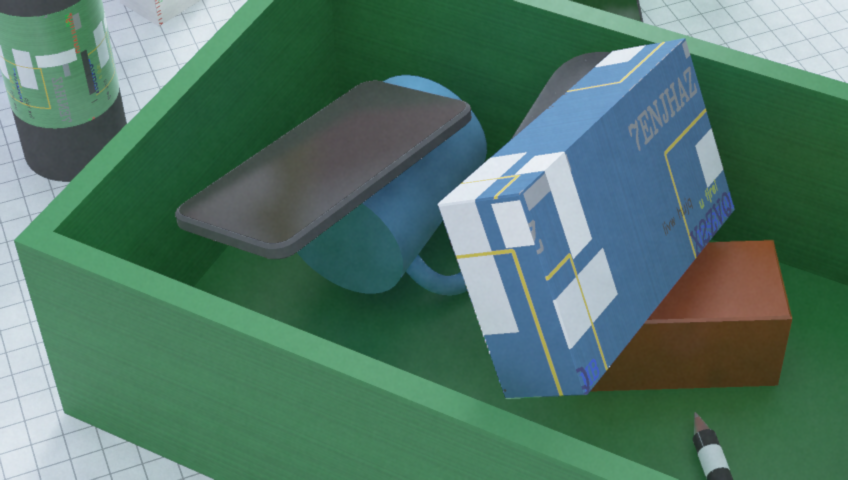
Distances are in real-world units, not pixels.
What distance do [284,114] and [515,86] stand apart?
0.12 m

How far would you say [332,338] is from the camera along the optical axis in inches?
31.75

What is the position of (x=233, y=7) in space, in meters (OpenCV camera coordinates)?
(-0.119, -0.145, 1.002)

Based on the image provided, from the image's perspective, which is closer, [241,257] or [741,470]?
[741,470]

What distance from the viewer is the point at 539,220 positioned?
2.018 feet

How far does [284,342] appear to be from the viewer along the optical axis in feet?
2.13

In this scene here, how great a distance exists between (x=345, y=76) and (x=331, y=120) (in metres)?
0.13

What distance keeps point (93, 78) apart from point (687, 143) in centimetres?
32.3

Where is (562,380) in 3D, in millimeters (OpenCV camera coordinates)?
(54, 55, 634)

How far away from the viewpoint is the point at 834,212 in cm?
79.6

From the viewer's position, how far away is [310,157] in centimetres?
75.2

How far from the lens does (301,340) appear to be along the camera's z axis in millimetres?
651

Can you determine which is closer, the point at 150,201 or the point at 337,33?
the point at 150,201

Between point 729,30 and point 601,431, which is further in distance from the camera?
point 729,30

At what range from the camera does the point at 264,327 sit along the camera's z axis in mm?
657

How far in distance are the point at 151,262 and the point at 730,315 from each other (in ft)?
0.91

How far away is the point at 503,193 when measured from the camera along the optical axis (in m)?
0.61

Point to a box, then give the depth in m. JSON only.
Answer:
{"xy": [589, 220], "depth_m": 0.648}
